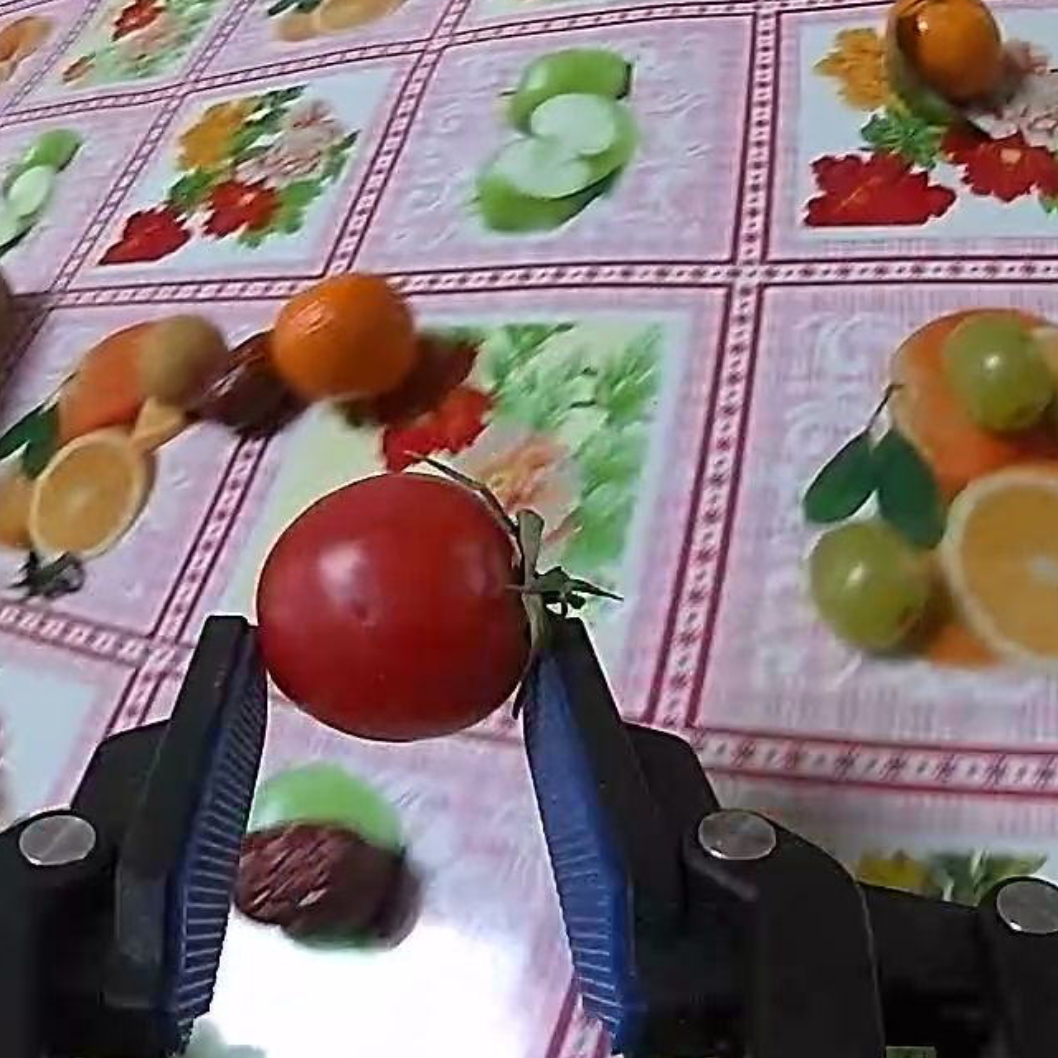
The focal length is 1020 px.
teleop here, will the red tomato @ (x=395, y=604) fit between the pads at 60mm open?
yes
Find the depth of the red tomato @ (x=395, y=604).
around 110mm
